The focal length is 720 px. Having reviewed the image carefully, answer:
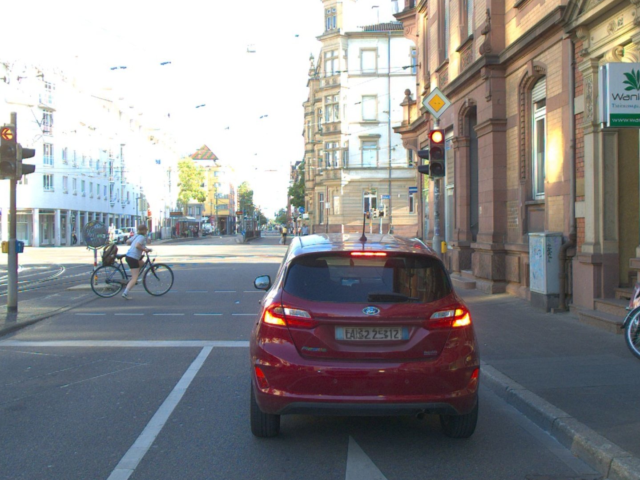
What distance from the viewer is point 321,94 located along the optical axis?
229 feet

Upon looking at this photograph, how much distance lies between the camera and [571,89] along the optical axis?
11.8 meters

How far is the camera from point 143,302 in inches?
583

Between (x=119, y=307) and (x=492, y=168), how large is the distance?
8.13m

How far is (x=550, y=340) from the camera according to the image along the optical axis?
30.1ft

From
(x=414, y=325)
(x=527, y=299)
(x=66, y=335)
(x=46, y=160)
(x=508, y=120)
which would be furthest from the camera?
(x=46, y=160)

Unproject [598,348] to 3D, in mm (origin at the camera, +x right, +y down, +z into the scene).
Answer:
(3274, 1222, 8390)

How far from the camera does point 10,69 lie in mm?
64500

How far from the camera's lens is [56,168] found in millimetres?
69520

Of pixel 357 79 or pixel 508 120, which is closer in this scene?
pixel 508 120

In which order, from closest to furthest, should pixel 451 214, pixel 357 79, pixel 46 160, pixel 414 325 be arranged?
pixel 414 325, pixel 451 214, pixel 357 79, pixel 46 160

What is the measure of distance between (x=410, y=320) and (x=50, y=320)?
8.52 meters

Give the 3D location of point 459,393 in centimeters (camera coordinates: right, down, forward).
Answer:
(94, 98, 484)

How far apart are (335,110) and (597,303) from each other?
54196 mm

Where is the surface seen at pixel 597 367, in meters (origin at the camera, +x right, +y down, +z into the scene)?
(2.89, 1.26, 7.45)

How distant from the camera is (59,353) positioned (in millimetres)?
8750

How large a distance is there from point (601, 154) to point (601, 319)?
2.42m

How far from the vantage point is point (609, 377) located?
6.97 m

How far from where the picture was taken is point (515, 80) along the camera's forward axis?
14589 mm

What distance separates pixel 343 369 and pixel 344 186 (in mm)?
59015

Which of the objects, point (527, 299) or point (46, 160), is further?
point (46, 160)

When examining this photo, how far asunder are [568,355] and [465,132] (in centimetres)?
1050

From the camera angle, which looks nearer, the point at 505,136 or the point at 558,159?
the point at 558,159
